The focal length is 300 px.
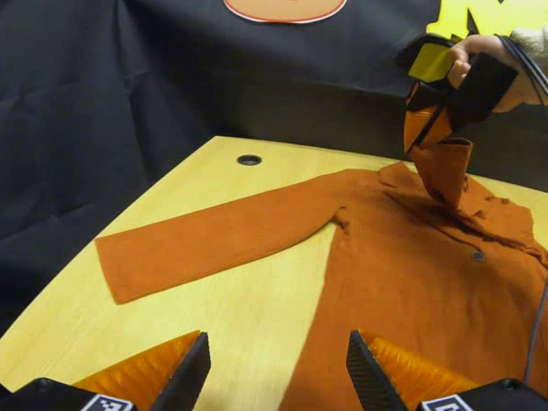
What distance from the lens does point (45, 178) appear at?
22.24 inches

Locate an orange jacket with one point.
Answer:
(435, 294)

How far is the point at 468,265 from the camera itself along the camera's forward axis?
0.341 meters

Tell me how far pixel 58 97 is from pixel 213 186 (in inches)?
18.31

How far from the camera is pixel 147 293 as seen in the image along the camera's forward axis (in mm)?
285

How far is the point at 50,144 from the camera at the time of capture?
54.3 cm

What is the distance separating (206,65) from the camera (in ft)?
2.006

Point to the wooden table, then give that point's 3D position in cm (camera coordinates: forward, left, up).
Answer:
(241, 313), at (27.8, 3.4, -12.3)

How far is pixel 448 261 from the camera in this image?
351 mm

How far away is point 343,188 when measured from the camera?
53.2 cm

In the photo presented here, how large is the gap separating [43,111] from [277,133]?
58.0 centimetres

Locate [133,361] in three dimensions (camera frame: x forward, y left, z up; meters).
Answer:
(0.099, 0.060, -0.074)

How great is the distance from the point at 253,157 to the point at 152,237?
1.121 ft

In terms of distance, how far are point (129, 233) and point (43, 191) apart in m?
0.433

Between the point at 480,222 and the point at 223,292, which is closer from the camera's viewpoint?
the point at 223,292

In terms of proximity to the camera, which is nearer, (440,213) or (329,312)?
(329,312)

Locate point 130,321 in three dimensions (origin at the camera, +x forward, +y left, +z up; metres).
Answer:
(0.249, 0.145, -0.129)

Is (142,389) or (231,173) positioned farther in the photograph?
(231,173)

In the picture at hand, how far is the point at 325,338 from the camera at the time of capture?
25.2 cm
